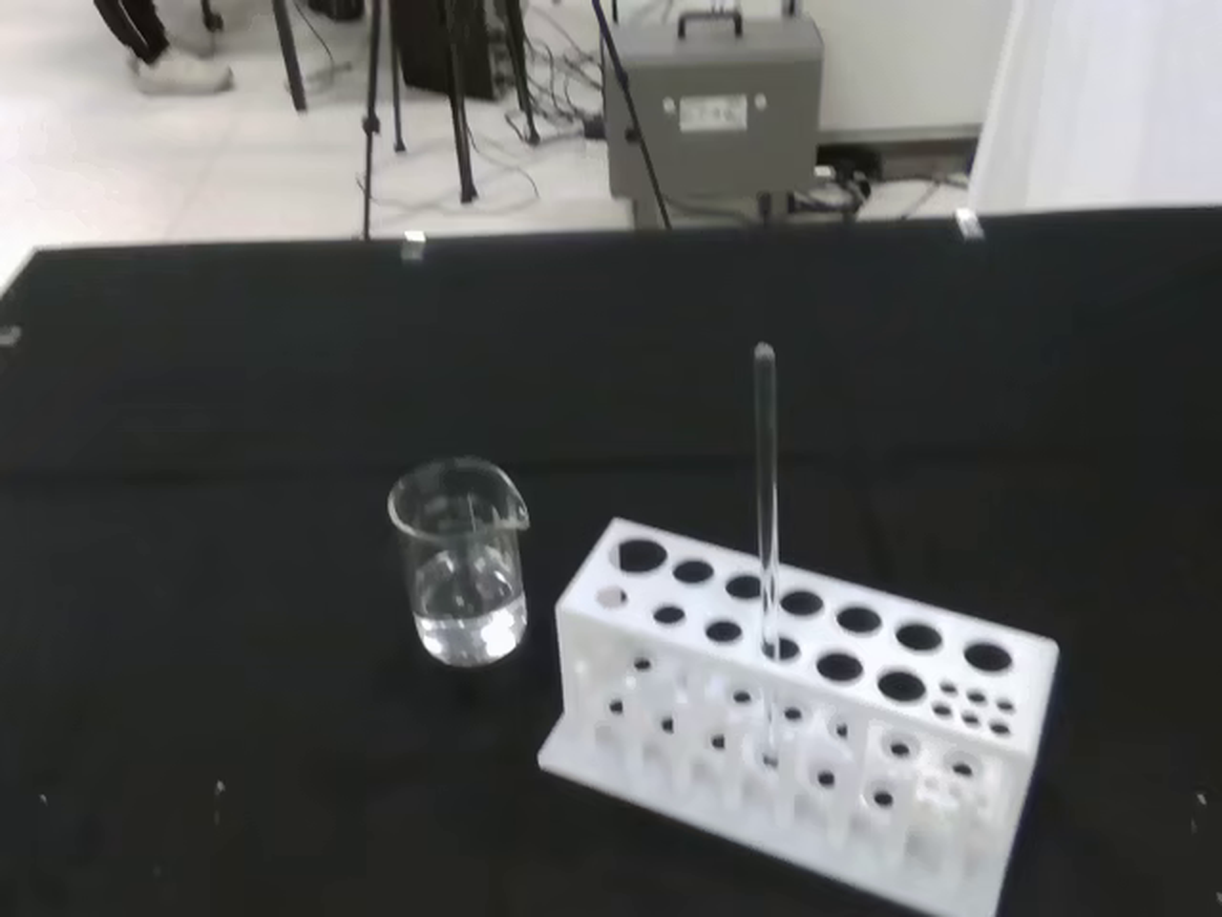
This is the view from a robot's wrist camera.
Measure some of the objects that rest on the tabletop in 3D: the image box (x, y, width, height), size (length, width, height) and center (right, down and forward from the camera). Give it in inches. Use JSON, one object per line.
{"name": "glass beaker", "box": [388, 458, 141, 209], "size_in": [2.7, 2.7, 3.9], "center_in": [-3.2, 2.3, 25.9]}

